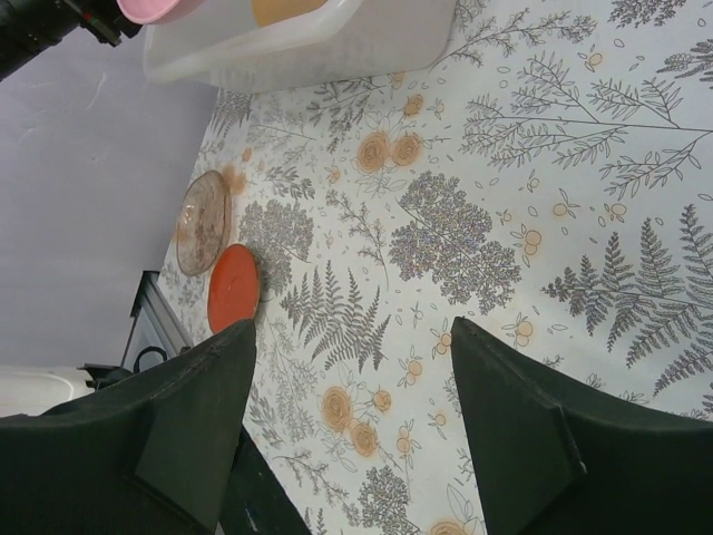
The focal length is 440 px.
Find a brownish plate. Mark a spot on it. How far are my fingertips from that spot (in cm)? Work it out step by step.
Where the fingertips would meet: pixel (352, 328), depth ≈ 14.9 cm
Brownish plate: pixel (204, 220), depth ≈ 63.0 cm
Ahead = object depth - fingertip depth = 63.0 - 14.9 = 48.1 cm
Right of the fingertips ≈ -21.8 cm
Down from the fingertips ≈ -9.4 cm
Straight-line distance = sqrt(ahead^2 + right^2 + down^2) = sqrt(48.1^2 + (-21.8)^2 + (-9.4)^2) = 53.6 cm
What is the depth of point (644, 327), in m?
0.238
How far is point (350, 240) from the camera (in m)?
0.413
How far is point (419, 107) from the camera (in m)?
0.372
